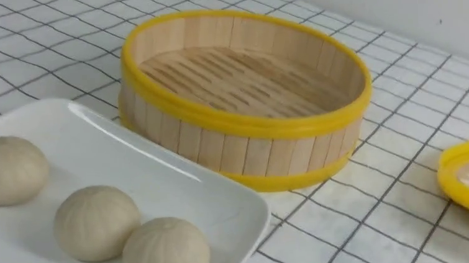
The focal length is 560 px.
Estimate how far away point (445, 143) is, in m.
0.554
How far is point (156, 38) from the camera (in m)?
0.538
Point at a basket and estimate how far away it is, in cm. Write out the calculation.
Pixel: (246, 90)
Opposite edges: (127, 38), (355, 141)
Span in pixels = sqrt((355 - 127)^2 + (141 - 38)^2) = 250 px
True span ≈ 21.8 cm
Distance = focal length * true span / span in pixels = 560 * 21.8 / 250 = 48.8 cm
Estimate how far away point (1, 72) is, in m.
0.549
